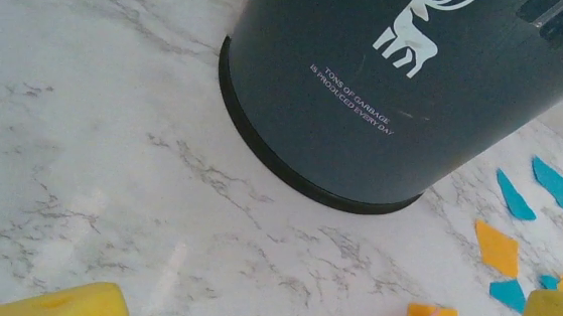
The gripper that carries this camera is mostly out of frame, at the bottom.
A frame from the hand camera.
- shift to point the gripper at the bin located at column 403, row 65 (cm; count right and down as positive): [4.0, -2.5]
